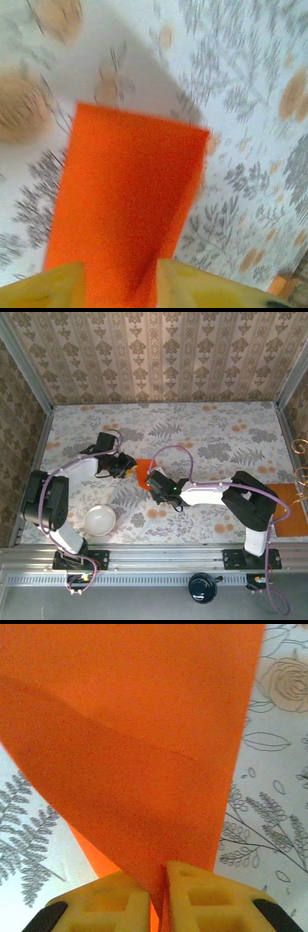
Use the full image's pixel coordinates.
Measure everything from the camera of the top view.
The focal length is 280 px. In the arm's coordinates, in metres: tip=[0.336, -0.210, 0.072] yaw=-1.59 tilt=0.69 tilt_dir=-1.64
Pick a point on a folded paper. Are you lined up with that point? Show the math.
Folded paper: pixel (128, 193)
Going straight down, the gripper lands at: (45, 203)
Error right in the image ≈ 0.046 m
Error up in the image ≈ -0.011 m (measured in the arm's xy plane; from this camera angle, the point appears above the landing spot)
Image right, in the arm's axes = (cos(yaw), sin(yaw)) = (cos(-1.59), sin(-1.59)) = (-0.019, -1.000)
Image up, in the arm's axes = (-sin(yaw), cos(yaw)) = (1.000, -0.019)
Move = error right * image right + error up * image up = 0.046 * (-0.019, -1.000) + (-0.011) * (1.000, -0.019) = (-0.012, -0.046) m
New position = tip + move = (0.336, -0.210) + (-0.012, -0.046) = (0.324, -0.256) m
Length of the move = sqrt((-0.012)^2 + (-0.046)^2) = 0.048 m
Lined up (within 0.02 m)? 0.048 >= 0.02, so no
